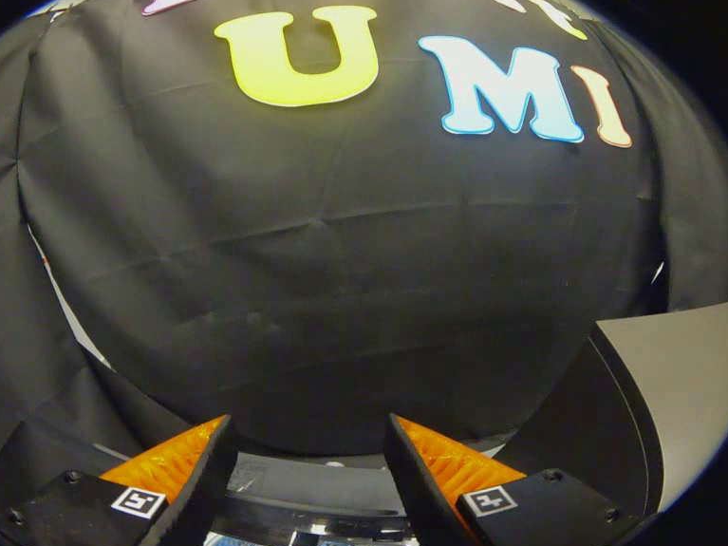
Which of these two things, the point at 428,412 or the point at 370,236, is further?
the point at 428,412

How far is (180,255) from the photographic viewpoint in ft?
1.780

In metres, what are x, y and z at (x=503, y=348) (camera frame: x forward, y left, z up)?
(0.775, -0.391, -0.222)

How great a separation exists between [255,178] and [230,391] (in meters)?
0.601

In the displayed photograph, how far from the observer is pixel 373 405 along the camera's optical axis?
2.688 feet

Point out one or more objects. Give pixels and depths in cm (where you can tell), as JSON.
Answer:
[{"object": "lid", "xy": [679, 398]}, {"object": "black cloth wall", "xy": [318, 283], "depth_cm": 65.1}, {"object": "washing machine", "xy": [308, 493], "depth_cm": 24.7}]

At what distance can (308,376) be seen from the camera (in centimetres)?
73.7

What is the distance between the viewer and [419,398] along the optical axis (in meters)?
0.828

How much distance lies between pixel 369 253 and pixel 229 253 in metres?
0.286

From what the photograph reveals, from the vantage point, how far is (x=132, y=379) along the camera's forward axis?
58.2 cm

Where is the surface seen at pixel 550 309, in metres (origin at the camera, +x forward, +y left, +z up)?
(0.733, -0.513, -0.094)

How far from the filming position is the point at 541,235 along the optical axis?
2.145 feet

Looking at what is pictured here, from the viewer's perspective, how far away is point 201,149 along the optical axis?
1.606 ft

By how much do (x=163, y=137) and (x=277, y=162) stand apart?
0.775ft

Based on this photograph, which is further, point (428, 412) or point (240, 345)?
point (428, 412)

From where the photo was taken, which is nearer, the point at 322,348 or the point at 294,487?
the point at 294,487

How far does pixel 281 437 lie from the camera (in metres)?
0.817

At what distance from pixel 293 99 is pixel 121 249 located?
0.479 m
